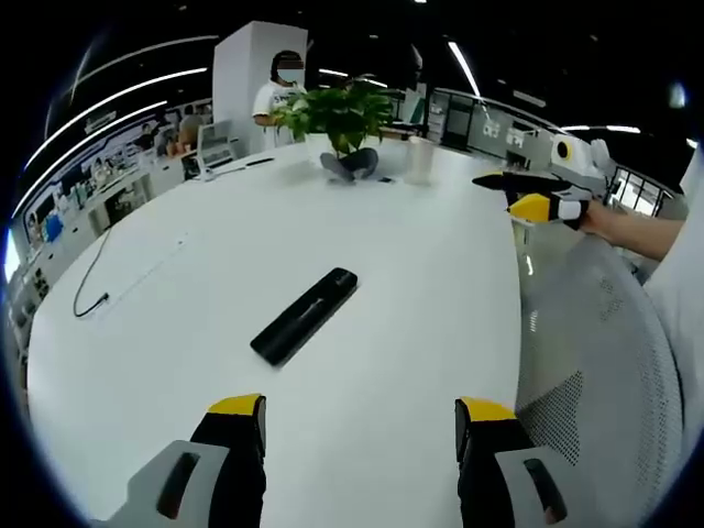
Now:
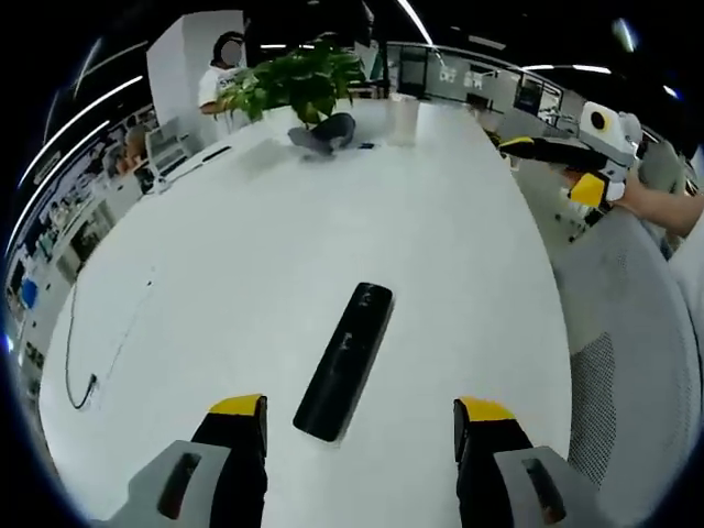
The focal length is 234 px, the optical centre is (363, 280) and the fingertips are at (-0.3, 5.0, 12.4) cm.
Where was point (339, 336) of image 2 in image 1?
[312, 298]
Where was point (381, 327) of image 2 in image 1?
[341, 300]
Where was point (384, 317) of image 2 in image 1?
[346, 294]
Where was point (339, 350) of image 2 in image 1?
[308, 307]
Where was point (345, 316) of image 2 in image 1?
[320, 285]
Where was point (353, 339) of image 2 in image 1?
[323, 303]
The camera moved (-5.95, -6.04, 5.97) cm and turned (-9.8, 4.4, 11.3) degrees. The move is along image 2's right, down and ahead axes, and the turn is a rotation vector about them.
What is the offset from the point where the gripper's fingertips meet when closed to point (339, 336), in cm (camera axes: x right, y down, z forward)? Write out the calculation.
Match in image 1: (312, 298)
Lens distortion: small
Without the rotation = (312, 298) rotated by (9.8, -4.4, -11.3) degrees = (294, 270)
Parallax in y = 270 - 336 = -66 px
Pixels from centre = 270 - 280 = -10 px
Depth = (focal length * move down - pixels from centre * move ahead) / parallax = (234 * (-6.04) - (-10) * 5.97) / (-66) = (-1413.36 - (-59.7)) / (-66) = -1353.66 / (-66) = 20.5 cm
Right of the camera = (x - centre x) * depth / focal length = (339 - 363) * 20.5 / 234 = -2.1 cm
Down from the camera = (y - centre y) * depth / focal length = (336 - 280) * 20.5 / 234 = 4.9 cm
Offset = (right, down, depth) - fingertips = (-2.1, 4.9, 20.5) - (-0.3, 5.0, 12.4) = (-1.8, -0.1, 8.1) cm
Between the fingers? no
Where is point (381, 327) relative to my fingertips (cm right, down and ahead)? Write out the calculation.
Match in image 1: (341, 300)
Lens distortion: small
Without the rotation = (341, 300) rotated by (9.8, -4.4, -11.3) degrees = (323, 266)
Parallax in y = 266 - 327 = -61 px
Pixels from centre = 266 - 280 = -14 px
Depth = (focal length * move down - pixels from centre * move ahead) / parallax = (234 * (-6.04) - (-14) * 5.97) / (-61) = (-1413.36 - (-83.58)) / (-61) = -1329.78 / (-61) = 21.8 cm
Right of the camera = (x - centre x) * depth / focal length = (381 - 363) * 21.8 / 234 = 1.7 cm
Down from the camera = (y - centre y) * depth / focal length = (327 - 280) * 21.8 / 234 = 4.4 cm
Offset = (right, down, depth) - fingertips = (1.7, 4.4, 21.8) - (-0.3, 5.0, 12.4) = (2.0, -0.6, 9.4) cm
Between the fingers? no
